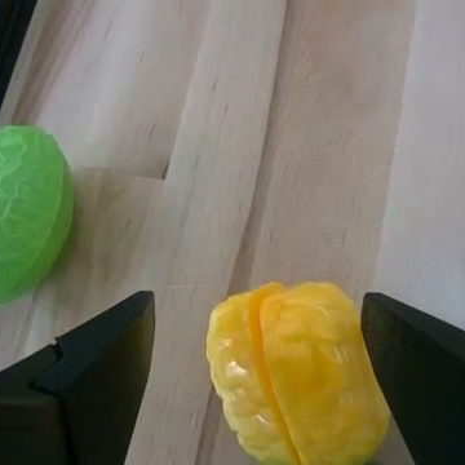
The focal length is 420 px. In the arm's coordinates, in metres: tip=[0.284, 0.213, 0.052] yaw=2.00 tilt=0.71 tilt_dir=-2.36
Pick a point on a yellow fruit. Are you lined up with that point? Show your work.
Yellow fruit: at (291, 372)
Going straight down, the gripper lands at: (266, 312)
Error right in the image ≈ 0.006 m
Error up in the image ≈ -0.016 m
Image right, in the arm's axes = (cos(yaw), sin(yaw)) = (cos(2.00), sin(2.00)) = (-0.416, 0.909)
Image up, in the arm's axes = (-sin(yaw), cos(yaw)) = (-0.909, -0.416)
Move = error right * image right + error up * image up = 0.006 * (-0.416, 0.909) + (-0.016) * (-0.909, -0.416) = (0.012, 0.012) m
Goal = tip + move = (0.284, 0.213) + (0.012, 0.012) = (0.296, 0.225) m
Distance to move = sqrt(0.012^2 + 0.012^2) = 0.017 m
Lined up (within 0.02 m)? 0.017 < 0.02, so yes
